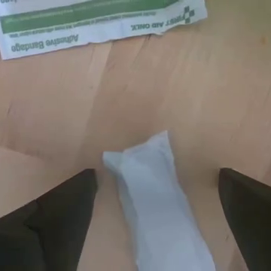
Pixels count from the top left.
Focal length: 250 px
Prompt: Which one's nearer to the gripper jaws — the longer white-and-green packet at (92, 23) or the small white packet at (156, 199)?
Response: The small white packet.

